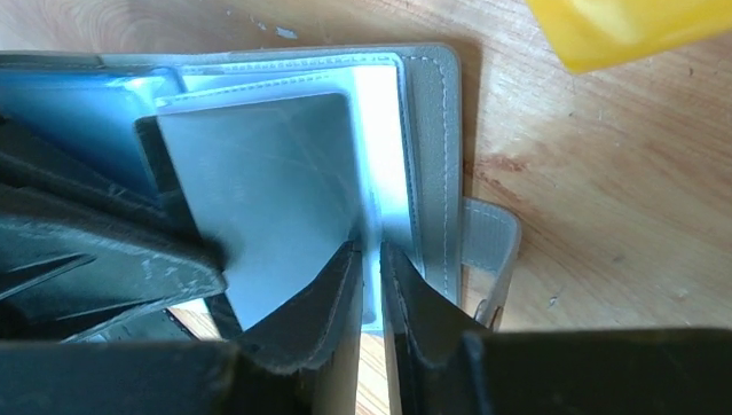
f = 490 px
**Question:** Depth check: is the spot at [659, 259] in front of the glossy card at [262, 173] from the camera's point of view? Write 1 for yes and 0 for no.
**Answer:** 1

